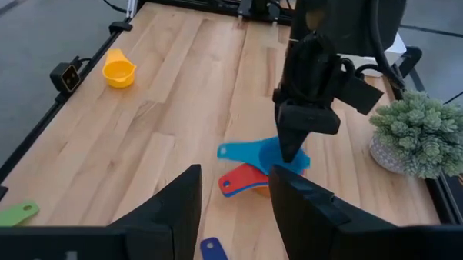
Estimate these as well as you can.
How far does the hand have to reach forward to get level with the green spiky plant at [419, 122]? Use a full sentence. Ignoring sideways offset, the green spiky plant at [419, 122] is ahead of the fingertips along the tool axis by 27.2 cm.
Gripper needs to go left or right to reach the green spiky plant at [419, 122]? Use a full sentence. To grasp the green spiky plant at [419, 122], the jaws have to slide right.
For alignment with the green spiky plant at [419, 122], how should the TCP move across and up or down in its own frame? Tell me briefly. You'd move 31.2 cm to the right and 6.8 cm down.
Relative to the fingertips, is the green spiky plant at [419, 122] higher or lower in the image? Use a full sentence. The green spiky plant at [419, 122] is higher in the image.
